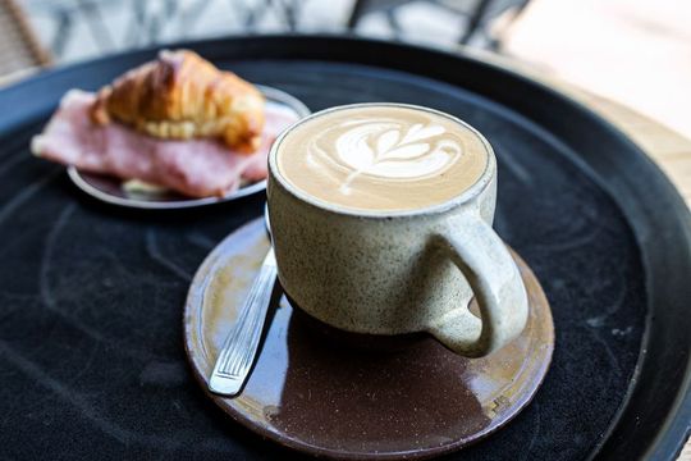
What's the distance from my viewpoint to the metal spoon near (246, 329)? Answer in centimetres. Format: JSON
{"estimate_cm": 37.0}
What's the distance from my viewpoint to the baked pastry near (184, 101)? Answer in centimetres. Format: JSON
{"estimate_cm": 49.3}
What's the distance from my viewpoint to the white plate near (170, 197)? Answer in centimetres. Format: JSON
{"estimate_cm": 47.6}
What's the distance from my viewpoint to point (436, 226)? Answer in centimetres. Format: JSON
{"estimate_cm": 31.7}
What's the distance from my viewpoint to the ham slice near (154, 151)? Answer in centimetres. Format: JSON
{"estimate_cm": 49.6}
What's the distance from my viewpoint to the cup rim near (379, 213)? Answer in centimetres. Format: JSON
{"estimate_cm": 31.9}
